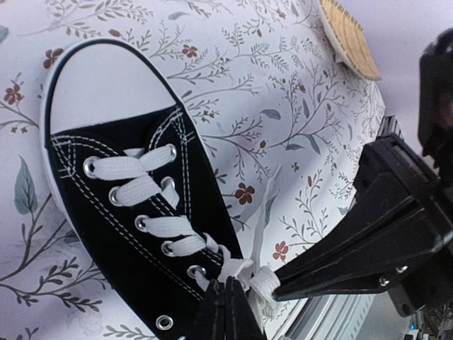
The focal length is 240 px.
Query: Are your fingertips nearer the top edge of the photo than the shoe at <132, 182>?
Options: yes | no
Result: no
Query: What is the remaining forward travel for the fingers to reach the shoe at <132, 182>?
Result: 0.023 m.
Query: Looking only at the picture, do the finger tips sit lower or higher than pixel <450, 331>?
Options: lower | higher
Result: higher
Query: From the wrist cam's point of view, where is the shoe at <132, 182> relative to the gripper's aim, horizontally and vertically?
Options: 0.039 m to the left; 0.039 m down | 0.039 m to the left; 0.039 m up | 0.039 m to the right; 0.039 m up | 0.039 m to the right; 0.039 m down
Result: 0.039 m to the left; 0.039 m up
